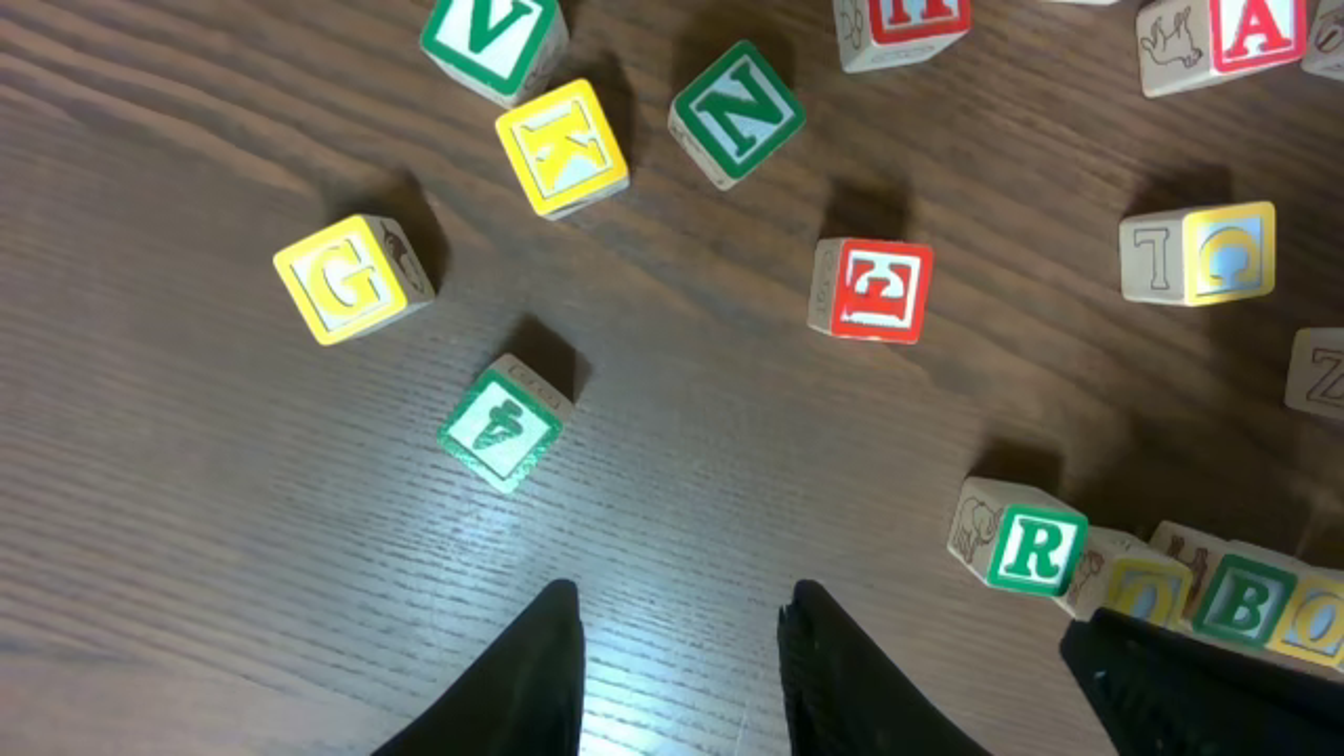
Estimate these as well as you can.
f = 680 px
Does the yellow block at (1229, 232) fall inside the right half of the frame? yes
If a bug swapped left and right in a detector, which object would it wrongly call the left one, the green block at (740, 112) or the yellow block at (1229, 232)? the yellow block
